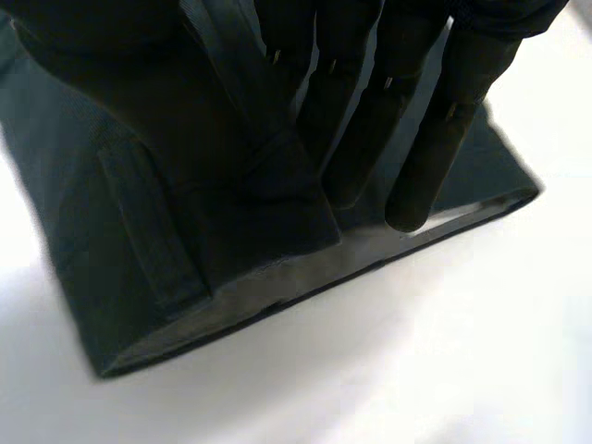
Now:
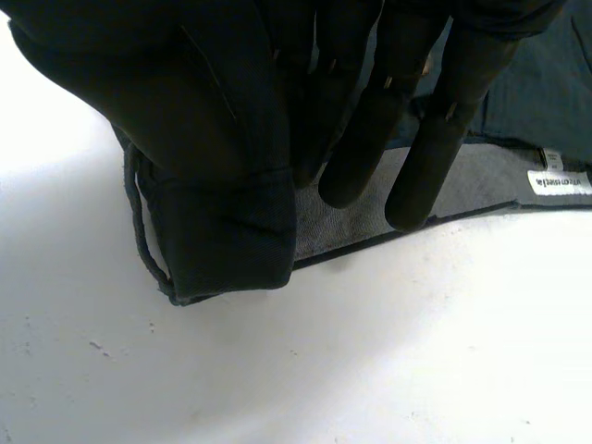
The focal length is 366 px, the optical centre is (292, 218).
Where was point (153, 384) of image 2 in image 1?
out of view
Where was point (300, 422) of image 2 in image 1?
out of view
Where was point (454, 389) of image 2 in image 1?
[329, 427]
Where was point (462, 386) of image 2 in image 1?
[338, 422]
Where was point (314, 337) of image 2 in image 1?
[166, 402]
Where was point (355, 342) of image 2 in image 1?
[213, 400]
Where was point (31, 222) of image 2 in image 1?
out of view
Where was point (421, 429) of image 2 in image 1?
out of view
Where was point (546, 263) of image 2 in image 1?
[439, 277]
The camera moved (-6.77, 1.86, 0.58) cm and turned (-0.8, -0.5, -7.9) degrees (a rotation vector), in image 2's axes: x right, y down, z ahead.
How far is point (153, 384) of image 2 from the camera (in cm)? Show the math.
Match in image 1: out of view, so can't triangulate
Depth by eye ≈ 11.4 cm
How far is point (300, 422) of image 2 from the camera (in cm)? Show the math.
Match in image 1: out of view, so can't triangulate
Depth by eye ≈ 12.9 cm
